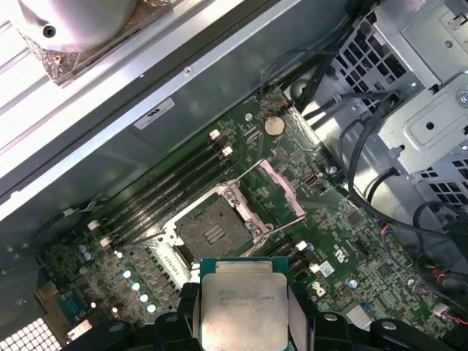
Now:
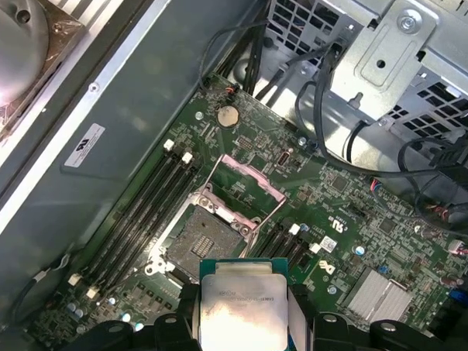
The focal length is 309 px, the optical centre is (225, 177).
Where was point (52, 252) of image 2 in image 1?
[82, 195]
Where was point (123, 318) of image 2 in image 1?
[123, 274]
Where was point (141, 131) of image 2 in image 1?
[194, 115]
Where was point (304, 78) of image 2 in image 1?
[353, 114]
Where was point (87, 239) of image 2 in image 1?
[114, 193]
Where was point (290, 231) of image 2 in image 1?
[297, 246]
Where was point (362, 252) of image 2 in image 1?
[354, 286]
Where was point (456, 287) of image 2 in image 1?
hidden
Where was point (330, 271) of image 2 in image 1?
[320, 293]
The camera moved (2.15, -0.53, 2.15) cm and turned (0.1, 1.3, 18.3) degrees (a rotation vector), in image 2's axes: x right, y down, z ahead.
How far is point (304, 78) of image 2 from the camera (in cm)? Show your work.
Same point in image 1: (353, 114)
Lens distortion: small
With the camera's turn undone = (353, 114) rotated by (-0.1, -1.3, -18.3) degrees = (319, 79)
Disparity in x = 319 - 304 = 15 px
Pixels from centre = 319 - 225 = 94 px
Depth = (focal length * move right - pixels from centre * move ahead) / disparity = (309 * 2.15 - 94 * 2.15) / 15 = (664.35 - 202.1) / 15 = 462.25 / 15 = 30.8 cm
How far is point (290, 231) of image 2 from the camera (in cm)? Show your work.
Same point in image 1: (297, 246)
Lens distortion: small
With the camera's turn undone = (297, 246) rotated by (-0.1, -1.3, -18.3) degrees = (308, 221)
Disparity in x = 308 - 290 = 18 px
Pixels from centre = 308 - 225 = 83 px
Depth = (focal length * move right - pixels from centre * move ahead) / disparity = (309 * 2.15 - 83 * 2.15) / 18 = (664.35 - 178.45) / 18 = 485.9 / 18 = 27.0 cm
